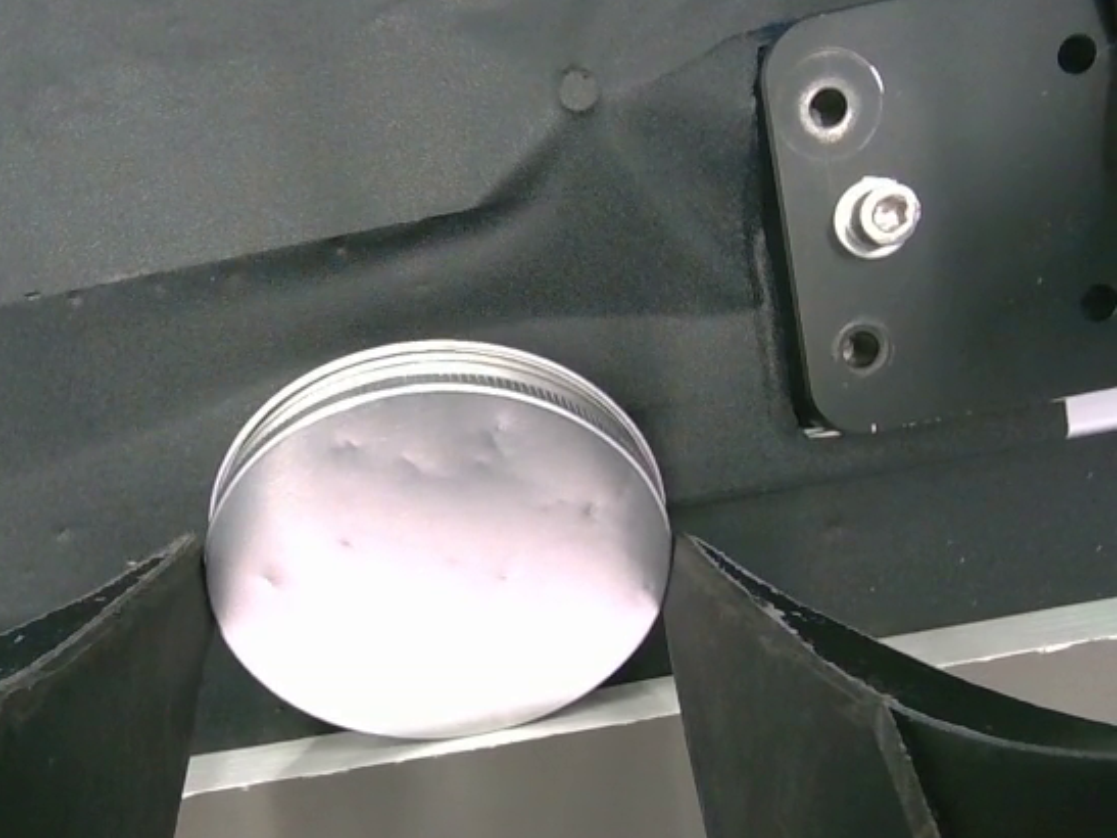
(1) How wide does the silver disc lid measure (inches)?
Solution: 3.1
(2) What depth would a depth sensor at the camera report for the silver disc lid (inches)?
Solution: 5.3
